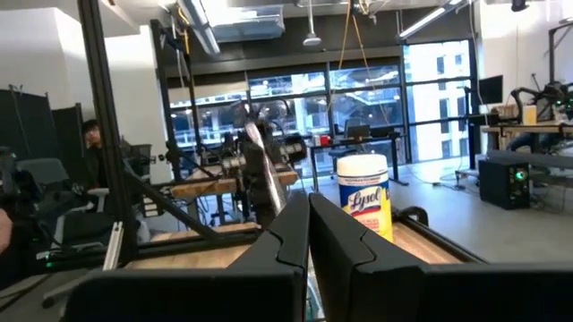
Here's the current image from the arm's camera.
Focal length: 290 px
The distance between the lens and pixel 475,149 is 4.1 m.
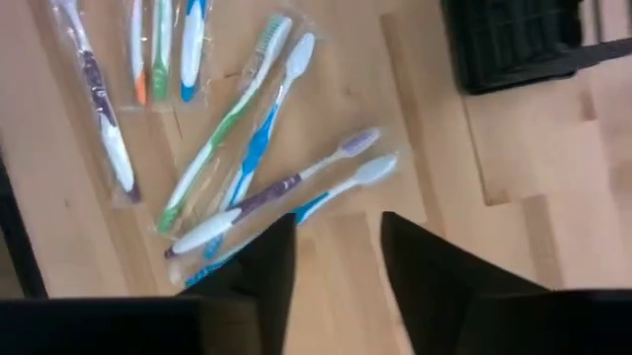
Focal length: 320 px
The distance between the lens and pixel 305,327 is 0.3 m.
